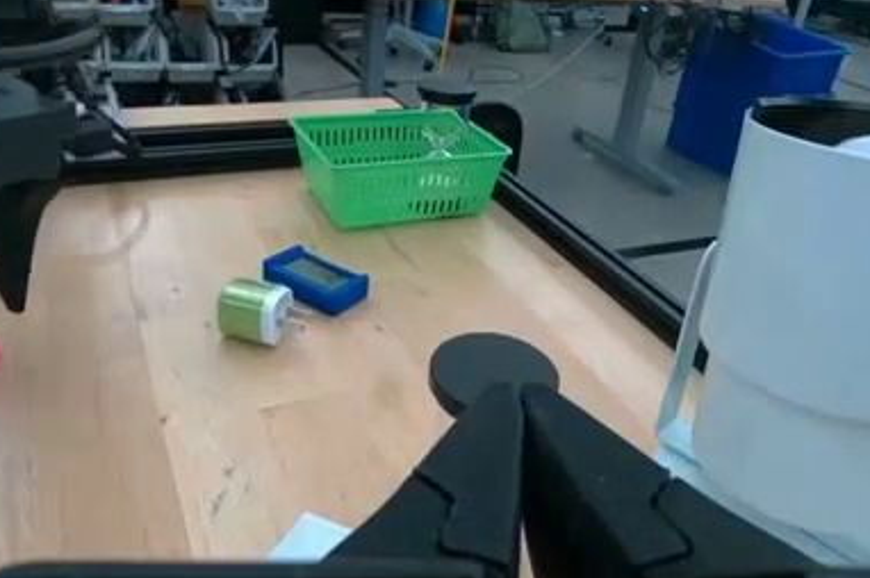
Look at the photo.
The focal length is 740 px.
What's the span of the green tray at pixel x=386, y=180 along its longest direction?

15 cm.

